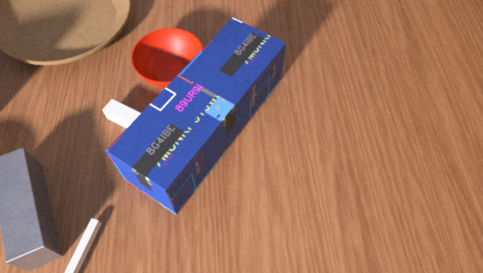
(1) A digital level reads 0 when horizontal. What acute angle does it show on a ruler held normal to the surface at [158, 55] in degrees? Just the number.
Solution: 43
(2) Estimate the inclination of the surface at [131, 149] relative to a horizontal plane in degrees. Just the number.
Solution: 0
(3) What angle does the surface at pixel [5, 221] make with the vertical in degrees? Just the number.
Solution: 90
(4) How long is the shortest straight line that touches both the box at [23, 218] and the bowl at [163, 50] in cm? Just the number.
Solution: 17
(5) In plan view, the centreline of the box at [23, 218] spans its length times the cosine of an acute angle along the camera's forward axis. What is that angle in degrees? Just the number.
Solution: 25
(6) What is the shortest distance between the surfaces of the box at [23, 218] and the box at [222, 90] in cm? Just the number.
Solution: 9
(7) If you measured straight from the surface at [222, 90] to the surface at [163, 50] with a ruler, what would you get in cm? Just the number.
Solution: 17
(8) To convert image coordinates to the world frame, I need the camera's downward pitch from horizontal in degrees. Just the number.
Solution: 60
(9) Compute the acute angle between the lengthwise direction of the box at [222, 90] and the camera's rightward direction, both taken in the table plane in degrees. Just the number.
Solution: 56
